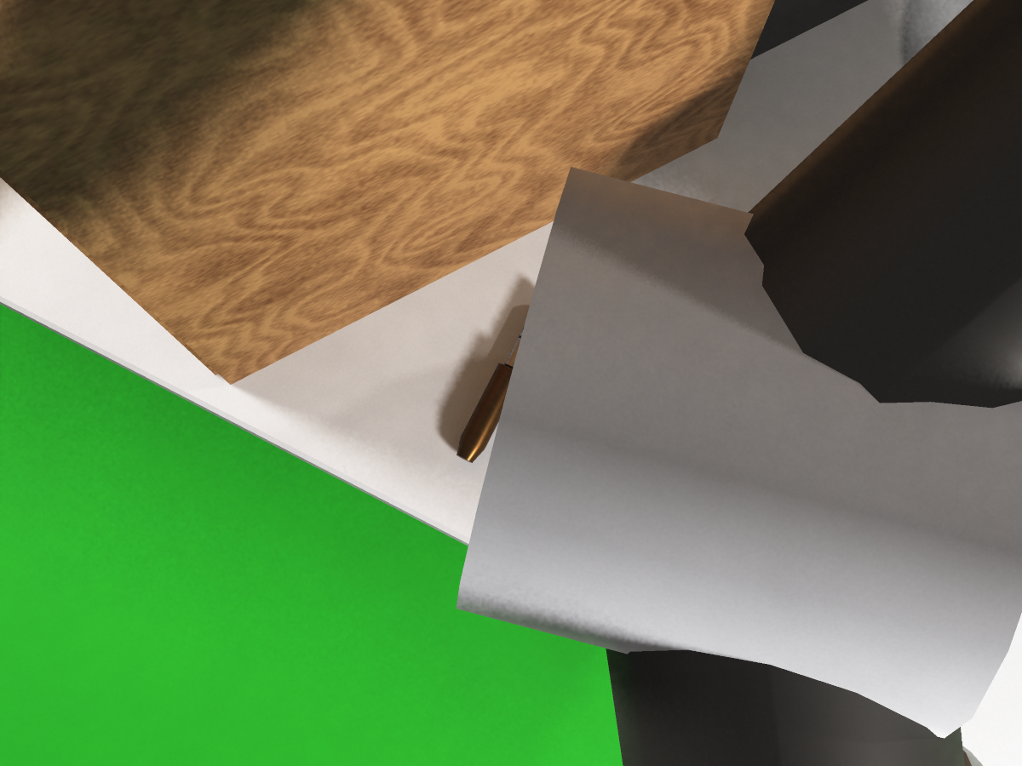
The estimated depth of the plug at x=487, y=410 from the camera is eight hundred eight millimetres.
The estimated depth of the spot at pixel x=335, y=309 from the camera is seven hundred seventy-nine millimetres.
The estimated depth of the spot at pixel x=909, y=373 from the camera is three hundred forty-nine millimetres.
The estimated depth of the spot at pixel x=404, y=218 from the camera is six hundred ninety millimetres.
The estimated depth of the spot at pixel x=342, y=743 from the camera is one thousand four hundred twenty-seven millimetres.
